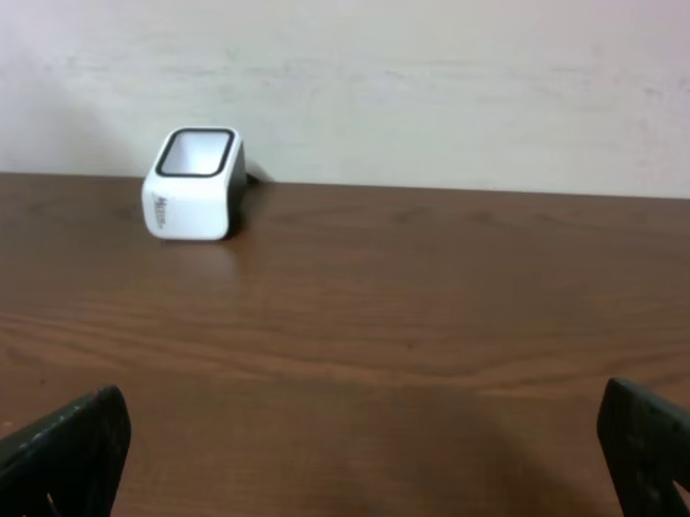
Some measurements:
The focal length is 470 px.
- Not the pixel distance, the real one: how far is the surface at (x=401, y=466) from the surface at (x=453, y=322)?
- 0.138 m
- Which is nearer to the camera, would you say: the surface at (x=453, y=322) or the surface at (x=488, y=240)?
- the surface at (x=453, y=322)
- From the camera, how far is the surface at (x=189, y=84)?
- 0.564 m
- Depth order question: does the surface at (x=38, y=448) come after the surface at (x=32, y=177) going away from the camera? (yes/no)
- no
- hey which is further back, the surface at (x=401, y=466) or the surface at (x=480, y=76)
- the surface at (x=480, y=76)
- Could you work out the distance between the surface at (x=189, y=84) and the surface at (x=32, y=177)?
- 0.272 m
